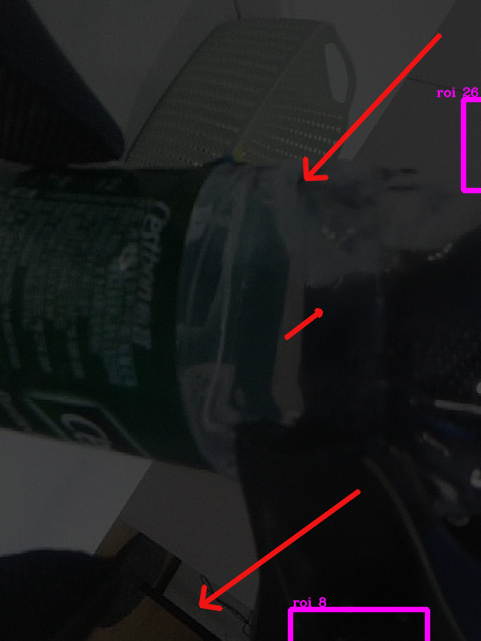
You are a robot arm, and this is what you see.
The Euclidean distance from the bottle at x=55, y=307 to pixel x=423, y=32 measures 94.5 cm.
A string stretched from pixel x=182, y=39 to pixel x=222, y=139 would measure 10.7 cm.
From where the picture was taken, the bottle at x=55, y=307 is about 9.6 cm away.
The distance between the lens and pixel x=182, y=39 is 50.4 cm.
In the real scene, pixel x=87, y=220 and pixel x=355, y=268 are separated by 4.1 cm, point to point.
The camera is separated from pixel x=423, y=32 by 90.6 cm.
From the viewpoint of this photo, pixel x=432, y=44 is 119.7 cm away.
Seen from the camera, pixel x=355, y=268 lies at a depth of 8.6 cm.
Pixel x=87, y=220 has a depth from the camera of 9.7 cm.
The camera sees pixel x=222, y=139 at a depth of 45.5 cm.
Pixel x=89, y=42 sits 43.0 cm from the camera.
